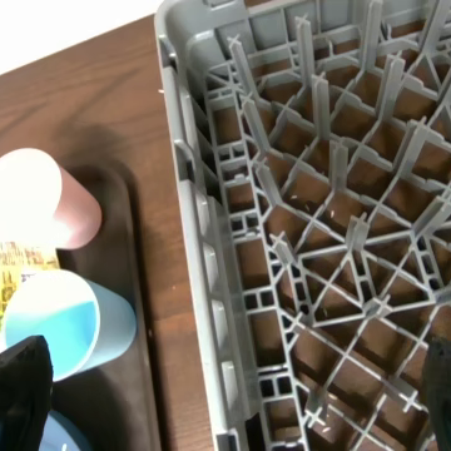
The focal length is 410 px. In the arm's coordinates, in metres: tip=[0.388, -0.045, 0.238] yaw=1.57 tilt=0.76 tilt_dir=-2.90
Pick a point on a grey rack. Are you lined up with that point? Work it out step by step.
Grey rack: pixel (410, 138)
Spot straight below the gripper: (309, 357)
Offset right in the picture: about 0.079 m
Offset up in the picture: about 0.144 m
Picture right, in the arm's axes = (cos(yaw), sin(yaw)) = (cos(1.57), sin(1.57)) = (0.001, 1.000)
Picture up, in the arm's axes = (-sin(yaw), cos(yaw)) = (-1.000, 0.001)
Move = offset right * picture right + offset up * picture up = 0.079 * (0.001, 1.000) + 0.144 * (-1.000, 0.001) = (-0.144, 0.079) m
New position = tip + move = (0.388, -0.045) + (-0.144, 0.079) = (0.244, 0.034) m
Distance to move = sqrt((-0.144)^2 + 0.079^2) = 0.164 m
Lined up (within 0.02 m)? 0.164 >= 0.02, so no
